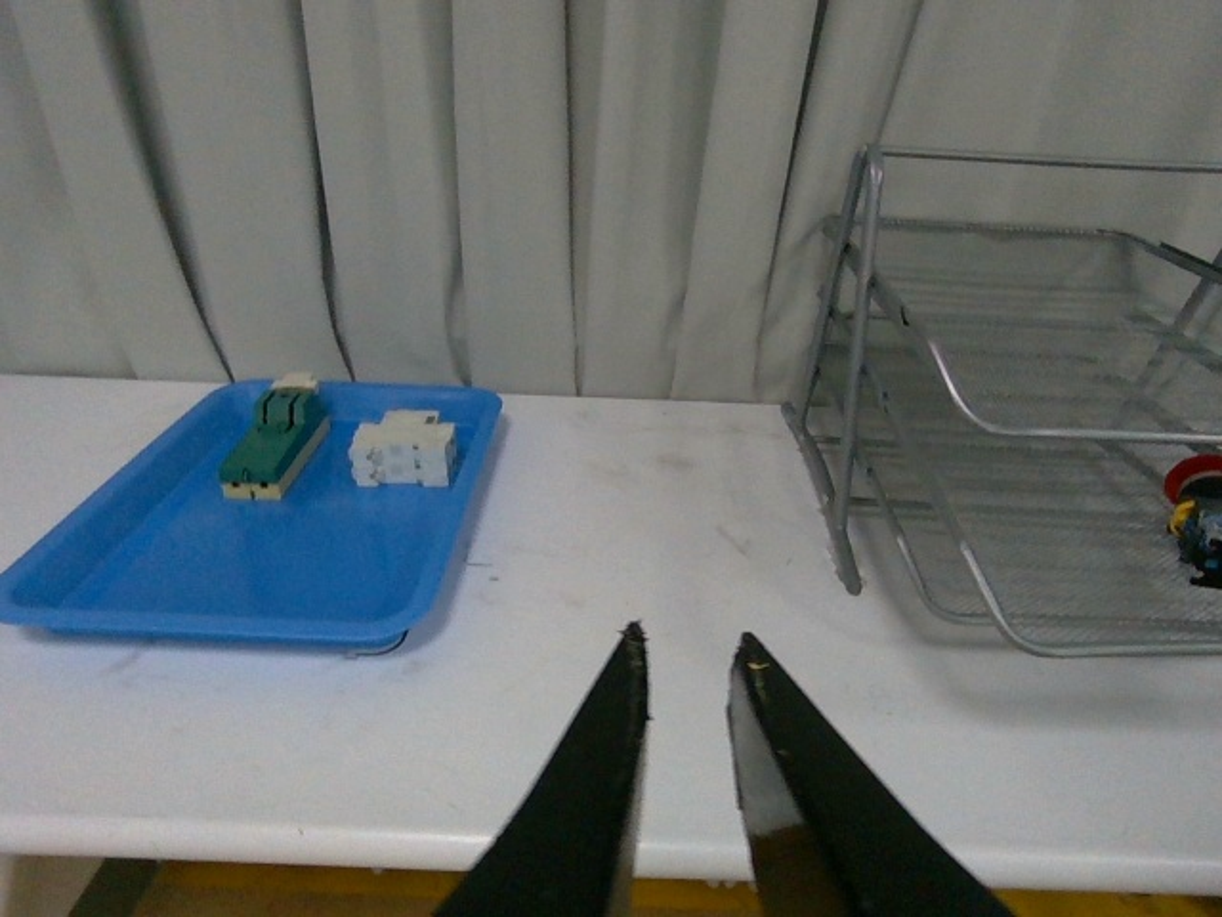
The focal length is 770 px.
Check whether the width of the white terminal block @ (401, 449) is under 190 millimeters. -> Yes
Can I get the width of the green-and-cream block @ (266, 438)? -> 51 millimeters
Check which of the rack and the button is farther from the camera. -> The rack
